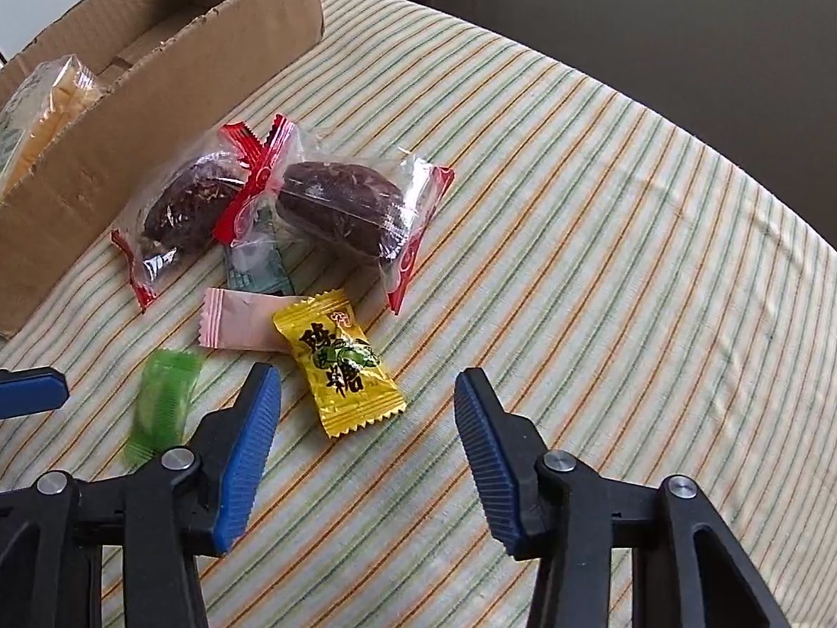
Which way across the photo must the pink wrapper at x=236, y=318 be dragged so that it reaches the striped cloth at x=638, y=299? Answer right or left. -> right
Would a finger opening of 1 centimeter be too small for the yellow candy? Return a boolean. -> true
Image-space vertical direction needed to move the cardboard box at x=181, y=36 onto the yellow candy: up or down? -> down
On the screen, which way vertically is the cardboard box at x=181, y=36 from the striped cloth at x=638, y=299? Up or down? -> up
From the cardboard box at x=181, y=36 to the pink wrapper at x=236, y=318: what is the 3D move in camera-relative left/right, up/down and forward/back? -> right: 3.3 centimeters, then down: 11.7 centimeters, then back: 0.7 centimeters
